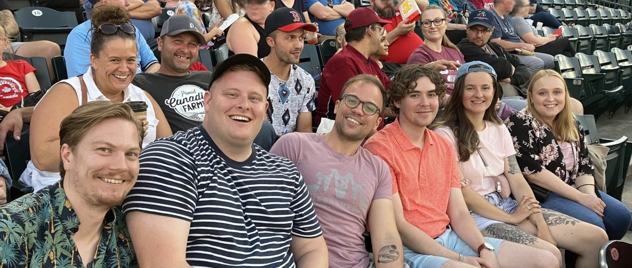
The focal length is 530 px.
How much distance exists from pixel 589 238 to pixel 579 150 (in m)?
0.91

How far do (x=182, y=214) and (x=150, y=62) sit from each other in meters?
2.31

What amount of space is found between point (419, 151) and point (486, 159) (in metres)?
0.65

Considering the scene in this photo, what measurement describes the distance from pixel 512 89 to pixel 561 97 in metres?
1.51

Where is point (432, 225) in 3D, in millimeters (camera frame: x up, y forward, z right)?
(-466, 2699, 593)

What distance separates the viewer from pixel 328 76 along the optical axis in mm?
3549

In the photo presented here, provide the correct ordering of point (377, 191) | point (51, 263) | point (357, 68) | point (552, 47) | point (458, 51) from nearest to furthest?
point (51, 263) < point (377, 191) < point (357, 68) < point (458, 51) < point (552, 47)

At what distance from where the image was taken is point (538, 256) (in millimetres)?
2623

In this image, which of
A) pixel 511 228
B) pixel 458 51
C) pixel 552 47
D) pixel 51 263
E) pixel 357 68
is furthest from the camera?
pixel 552 47

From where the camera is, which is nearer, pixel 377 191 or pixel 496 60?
pixel 377 191

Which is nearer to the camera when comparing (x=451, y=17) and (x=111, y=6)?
(x=111, y=6)

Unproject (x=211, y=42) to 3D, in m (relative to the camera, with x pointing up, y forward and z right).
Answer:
(0.80, 4.69, -0.92)

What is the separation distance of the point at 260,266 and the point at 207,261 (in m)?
0.20

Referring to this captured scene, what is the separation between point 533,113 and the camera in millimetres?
3668

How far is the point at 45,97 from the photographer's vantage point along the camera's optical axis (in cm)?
222

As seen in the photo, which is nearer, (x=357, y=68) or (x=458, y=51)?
(x=357, y=68)

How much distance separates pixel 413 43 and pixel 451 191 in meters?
2.34

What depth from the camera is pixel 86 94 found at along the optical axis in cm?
235

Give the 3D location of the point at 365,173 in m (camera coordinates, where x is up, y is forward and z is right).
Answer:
(-0.18, 2.45, 0.23)

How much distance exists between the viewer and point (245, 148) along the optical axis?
1917 millimetres

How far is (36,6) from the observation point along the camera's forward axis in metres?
5.04

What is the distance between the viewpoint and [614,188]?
4.30 meters

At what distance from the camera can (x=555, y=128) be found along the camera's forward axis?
372cm
